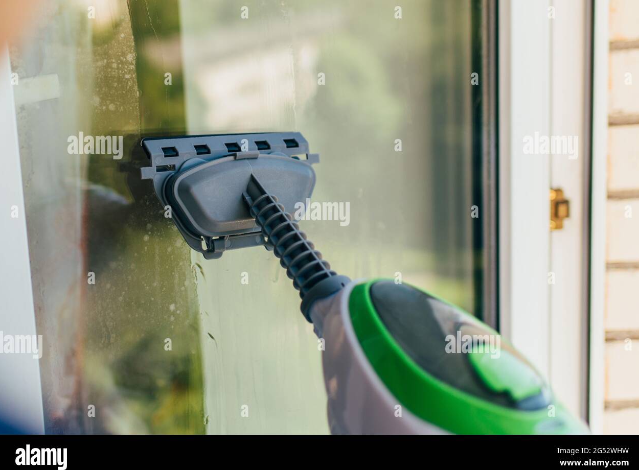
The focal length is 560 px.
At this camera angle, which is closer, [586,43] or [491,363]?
[491,363]

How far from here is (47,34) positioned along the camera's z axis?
61 centimetres

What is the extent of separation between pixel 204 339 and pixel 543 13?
0.61m

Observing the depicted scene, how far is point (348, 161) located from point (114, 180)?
29 centimetres

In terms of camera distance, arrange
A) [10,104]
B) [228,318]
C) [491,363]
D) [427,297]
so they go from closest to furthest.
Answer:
1. [491,363]
2. [427,297]
3. [10,104]
4. [228,318]

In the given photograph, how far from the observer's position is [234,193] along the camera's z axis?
57 centimetres

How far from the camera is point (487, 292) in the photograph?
0.81m

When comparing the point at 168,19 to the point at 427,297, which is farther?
the point at 168,19

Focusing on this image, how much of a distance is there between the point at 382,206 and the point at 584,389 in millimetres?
399

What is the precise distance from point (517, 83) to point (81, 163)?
56 centimetres

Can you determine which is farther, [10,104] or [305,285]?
[10,104]

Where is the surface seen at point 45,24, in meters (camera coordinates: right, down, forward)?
(-0.30, -0.23, 0.61)

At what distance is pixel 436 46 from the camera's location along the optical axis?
0.75 metres

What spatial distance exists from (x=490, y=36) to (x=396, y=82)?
0.15 meters

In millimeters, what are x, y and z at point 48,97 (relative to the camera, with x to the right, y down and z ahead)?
(-298, -152, 617)

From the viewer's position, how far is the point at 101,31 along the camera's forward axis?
2.05 feet

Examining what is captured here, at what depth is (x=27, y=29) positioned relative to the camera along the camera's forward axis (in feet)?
1.99

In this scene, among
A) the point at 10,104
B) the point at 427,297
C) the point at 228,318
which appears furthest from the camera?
the point at 228,318

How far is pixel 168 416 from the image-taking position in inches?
27.9

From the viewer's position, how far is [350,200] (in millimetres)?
749

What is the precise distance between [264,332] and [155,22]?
0.40 metres

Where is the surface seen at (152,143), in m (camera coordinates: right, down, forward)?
(-0.18, -0.10, 0.58)

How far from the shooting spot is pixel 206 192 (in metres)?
0.55
